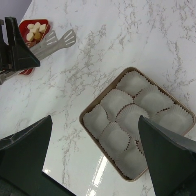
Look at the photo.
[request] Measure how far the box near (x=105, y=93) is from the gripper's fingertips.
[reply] 24.8 centimeters in a straight line.
